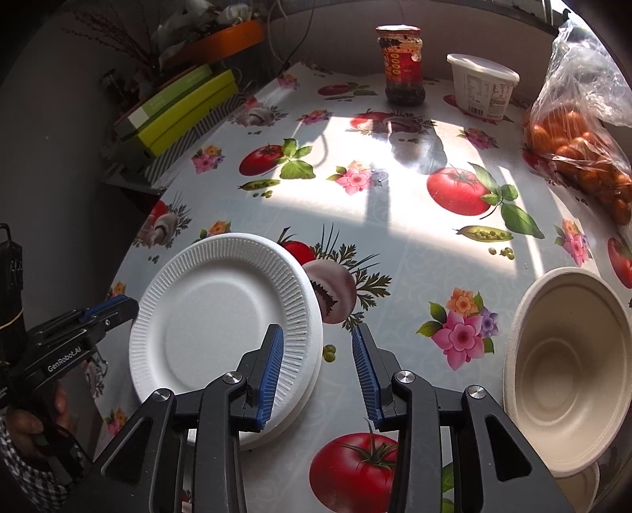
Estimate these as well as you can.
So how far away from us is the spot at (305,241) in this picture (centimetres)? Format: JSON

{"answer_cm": 21}

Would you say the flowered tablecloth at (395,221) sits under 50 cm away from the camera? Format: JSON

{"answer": true}

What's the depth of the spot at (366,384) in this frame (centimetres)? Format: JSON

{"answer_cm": 8}

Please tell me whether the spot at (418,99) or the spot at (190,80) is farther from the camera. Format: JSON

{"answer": "spot at (190,80)"}

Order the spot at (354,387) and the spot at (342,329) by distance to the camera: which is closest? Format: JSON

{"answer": "spot at (354,387)"}

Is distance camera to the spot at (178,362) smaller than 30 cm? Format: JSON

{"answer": true}

